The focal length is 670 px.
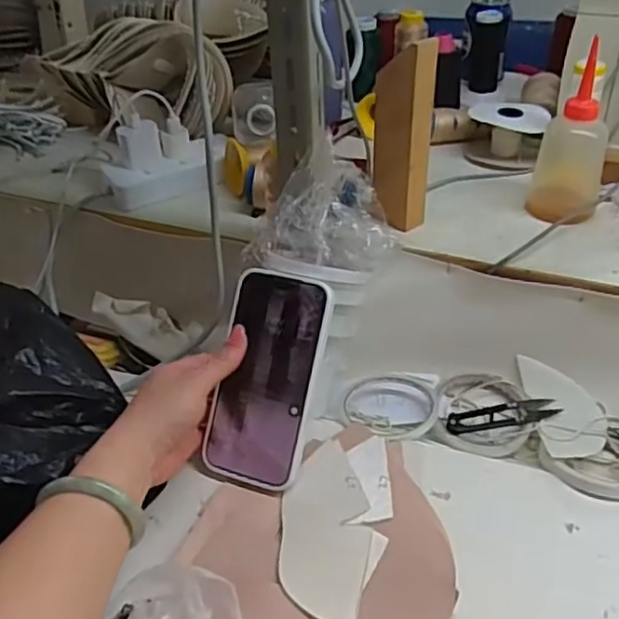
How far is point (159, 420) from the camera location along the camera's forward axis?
0.466 metres

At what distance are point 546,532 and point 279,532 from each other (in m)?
0.196

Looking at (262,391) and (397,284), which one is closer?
(262,391)

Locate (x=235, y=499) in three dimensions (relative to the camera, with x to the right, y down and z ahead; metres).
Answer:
(-0.057, 0.148, 0.527)

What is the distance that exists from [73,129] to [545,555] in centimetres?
78.3

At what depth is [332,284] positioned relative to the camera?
1.726 ft

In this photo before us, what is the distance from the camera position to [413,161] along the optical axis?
615mm

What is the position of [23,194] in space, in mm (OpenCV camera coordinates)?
(-332, -134, 774)

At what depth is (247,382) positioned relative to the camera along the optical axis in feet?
1.778

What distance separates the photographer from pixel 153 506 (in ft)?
1.712

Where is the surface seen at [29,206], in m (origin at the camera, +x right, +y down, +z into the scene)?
(-0.332, -0.123, 0.790)

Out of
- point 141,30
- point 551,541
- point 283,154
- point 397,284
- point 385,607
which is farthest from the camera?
point 141,30

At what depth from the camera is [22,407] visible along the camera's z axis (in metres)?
0.503

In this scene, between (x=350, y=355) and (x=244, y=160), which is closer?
(x=350, y=355)

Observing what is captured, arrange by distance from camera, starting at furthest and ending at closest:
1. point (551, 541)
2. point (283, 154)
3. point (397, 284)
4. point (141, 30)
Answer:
point (141, 30)
point (397, 284)
point (283, 154)
point (551, 541)

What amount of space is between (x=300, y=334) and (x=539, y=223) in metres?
0.296

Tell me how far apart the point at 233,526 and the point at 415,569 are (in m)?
0.138

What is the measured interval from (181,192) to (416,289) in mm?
297

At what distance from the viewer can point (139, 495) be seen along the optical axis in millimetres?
450

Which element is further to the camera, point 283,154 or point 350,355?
point 350,355

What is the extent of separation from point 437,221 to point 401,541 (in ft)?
1.073

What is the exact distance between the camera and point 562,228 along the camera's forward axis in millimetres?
639

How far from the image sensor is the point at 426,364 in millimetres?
646
